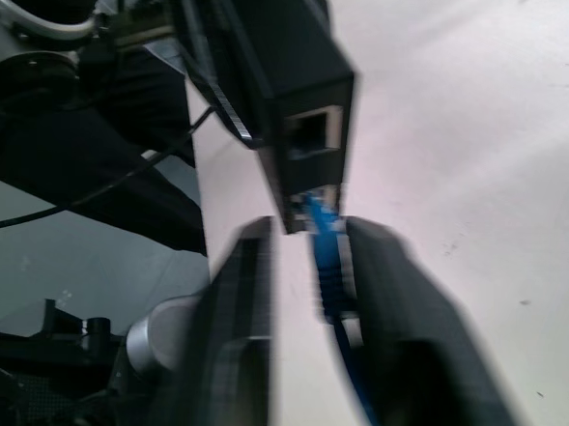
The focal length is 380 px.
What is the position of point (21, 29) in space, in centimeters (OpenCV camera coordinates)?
(-15.1, -10.6, 21.3)

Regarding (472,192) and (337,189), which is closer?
(337,189)

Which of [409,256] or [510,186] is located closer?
[409,256]

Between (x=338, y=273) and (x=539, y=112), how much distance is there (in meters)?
0.162

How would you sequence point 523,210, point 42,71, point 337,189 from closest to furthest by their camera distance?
point 337,189
point 523,210
point 42,71

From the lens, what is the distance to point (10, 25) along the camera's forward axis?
210 mm

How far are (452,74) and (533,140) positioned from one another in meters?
0.063

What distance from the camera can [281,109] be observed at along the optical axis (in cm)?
7.3

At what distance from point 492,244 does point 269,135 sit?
0.132 metres

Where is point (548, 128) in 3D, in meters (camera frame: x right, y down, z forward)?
(0.124, -0.040, 0.179)

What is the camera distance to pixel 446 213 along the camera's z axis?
0.184m

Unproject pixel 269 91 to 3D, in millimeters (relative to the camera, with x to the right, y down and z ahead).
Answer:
(-3, -23, 71)

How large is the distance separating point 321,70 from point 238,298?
0.147 feet

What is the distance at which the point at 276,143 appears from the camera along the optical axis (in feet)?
0.265

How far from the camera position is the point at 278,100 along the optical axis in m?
0.071

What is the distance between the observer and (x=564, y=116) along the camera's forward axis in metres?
0.178

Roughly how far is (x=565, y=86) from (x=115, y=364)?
16.84 inches

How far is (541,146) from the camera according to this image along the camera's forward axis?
17.6 cm

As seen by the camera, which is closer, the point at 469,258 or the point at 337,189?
the point at 337,189

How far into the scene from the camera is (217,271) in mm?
75

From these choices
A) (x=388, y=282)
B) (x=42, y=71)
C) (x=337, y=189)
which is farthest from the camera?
(x=42, y=71)

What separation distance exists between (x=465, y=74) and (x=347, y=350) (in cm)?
19.5

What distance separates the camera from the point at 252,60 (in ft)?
0.265
